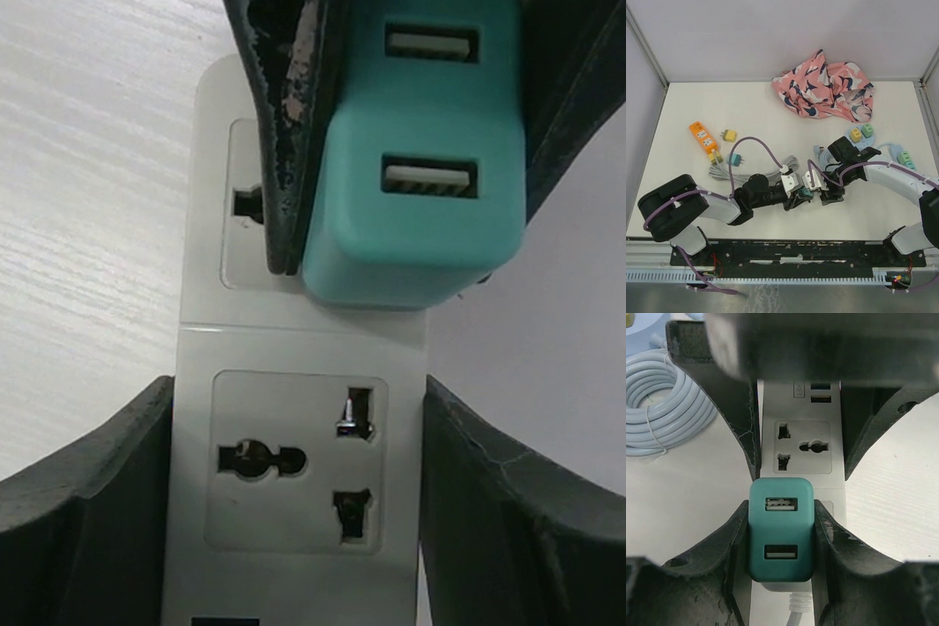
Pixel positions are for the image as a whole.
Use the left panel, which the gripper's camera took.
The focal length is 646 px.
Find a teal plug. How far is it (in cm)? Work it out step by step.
Position in the image: (414, 148)
Opposite edges: (328, 124), (524, 160)
Span in the image = sqrt((524 - 328)^2 + (160 - 124)^2) = 199 px
True span: about 2.5 cm
Depth = focal length * true span / span in the image = 646 * 2.5 / 199 = 8.1 cm
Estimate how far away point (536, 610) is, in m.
0.067
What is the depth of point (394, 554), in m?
0.124
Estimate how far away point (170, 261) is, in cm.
19.6
